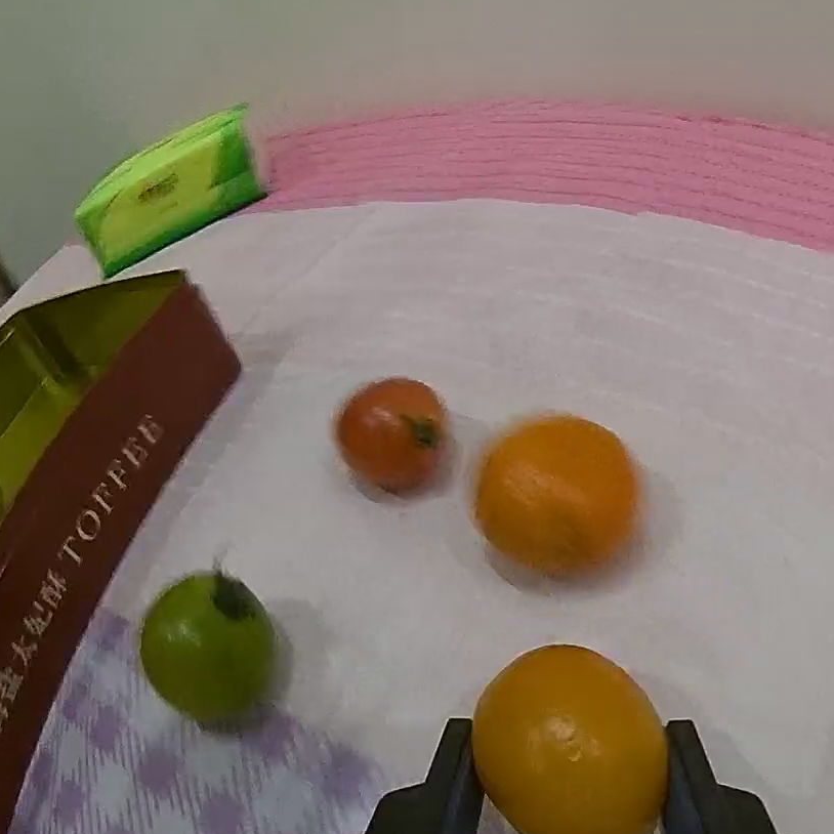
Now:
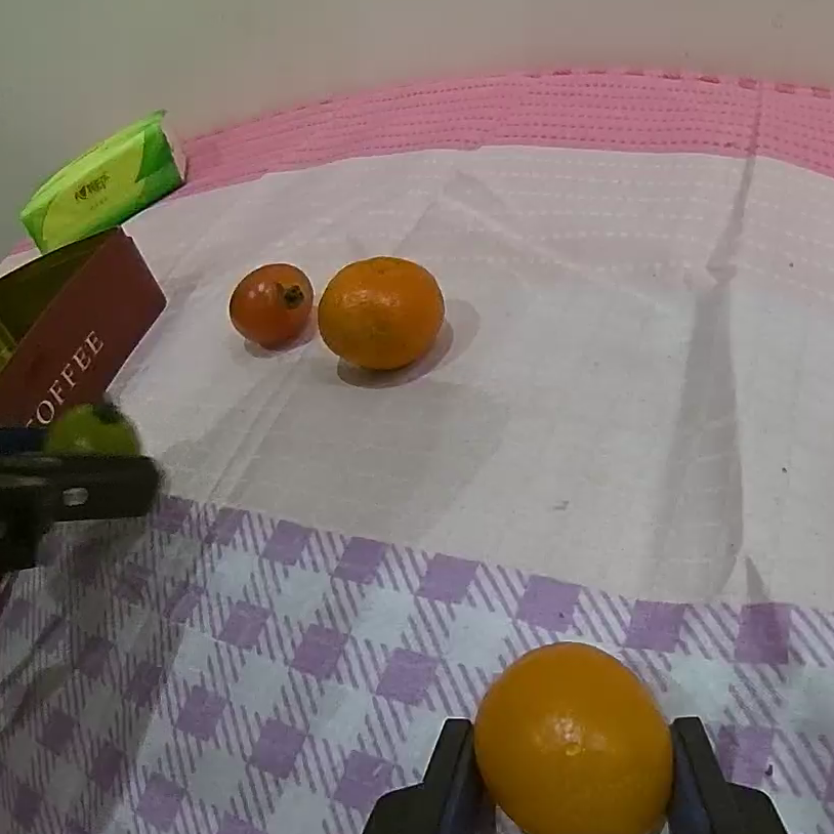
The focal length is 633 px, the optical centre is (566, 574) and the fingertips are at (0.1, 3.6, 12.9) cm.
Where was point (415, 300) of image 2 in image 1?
[609, 499]
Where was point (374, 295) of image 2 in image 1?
[559, 487]
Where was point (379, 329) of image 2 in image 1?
[570, 543]
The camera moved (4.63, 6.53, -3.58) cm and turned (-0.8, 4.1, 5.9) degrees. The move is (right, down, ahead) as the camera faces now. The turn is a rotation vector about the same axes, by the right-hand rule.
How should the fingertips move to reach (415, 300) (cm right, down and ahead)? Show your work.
Match in image 1: (609, 499)
Lens distortion: too large to triangulate
Depth ≈ 17.6 cm
Right of the camera ≈ -4.6 cm
Down from the camera ≈ -8.3 cm
Offset = (right, down, depth) - fingertips = (-4.6, -8.3, 17.6) - (0.1, 3.6, 12.9) = (-4.7, -11.9, 4.7) cm
Between the fingers? no
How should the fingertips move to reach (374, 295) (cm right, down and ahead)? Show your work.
Match in image 1: (559, 487)
Lens distortion: too large to triangulate
Depth ≈ 17.2 cm
Right of the camera ≈ -5.8 cm
Down from the camera ≈ -8.4 cm
Offset = (right, down, depth) - fingertips = (-5.8, -8.4, 17.2) - (0.1, 3.6, 12.9) = (-5.9, -12.0, 4.3) cm
Between the fingers? no
